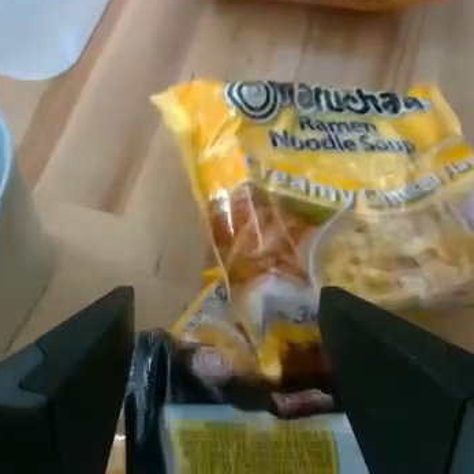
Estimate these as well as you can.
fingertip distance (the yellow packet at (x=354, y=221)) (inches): 2.6
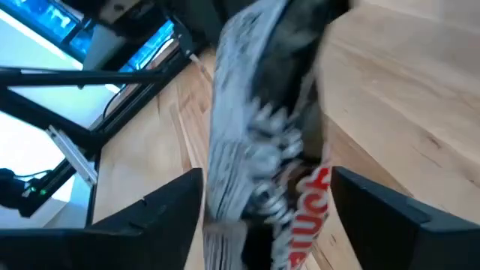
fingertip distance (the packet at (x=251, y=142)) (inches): 1.5
